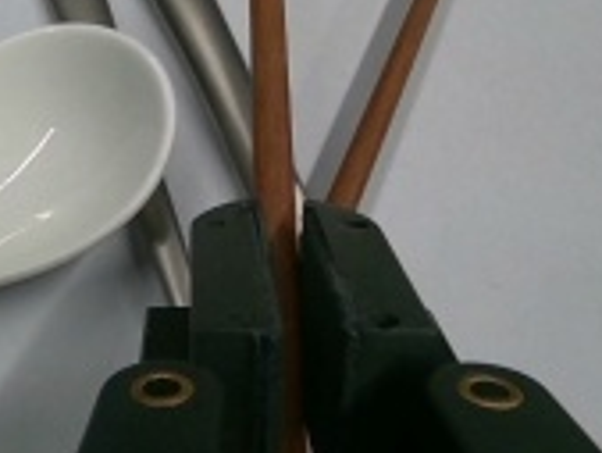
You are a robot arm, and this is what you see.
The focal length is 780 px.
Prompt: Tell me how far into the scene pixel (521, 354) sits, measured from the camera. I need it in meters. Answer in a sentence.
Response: From the lens, pixel (521, 354) is about 0.152 m away.

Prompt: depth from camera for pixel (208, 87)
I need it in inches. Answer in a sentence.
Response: Pixel (208, 87) sits 6.1 in from the camera.

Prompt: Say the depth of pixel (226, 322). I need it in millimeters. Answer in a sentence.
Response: Pixel (226, 322) has a depth from the camera of 76 mm.

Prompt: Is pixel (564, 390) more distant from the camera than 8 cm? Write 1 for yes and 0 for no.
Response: 1

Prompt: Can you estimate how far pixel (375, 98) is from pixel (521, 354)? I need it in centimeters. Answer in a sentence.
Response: The segment joining pixel (521, 354) and pixel (375, 98) has a length of 6.0 cm.

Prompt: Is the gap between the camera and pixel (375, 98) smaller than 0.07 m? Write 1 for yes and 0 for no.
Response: 0

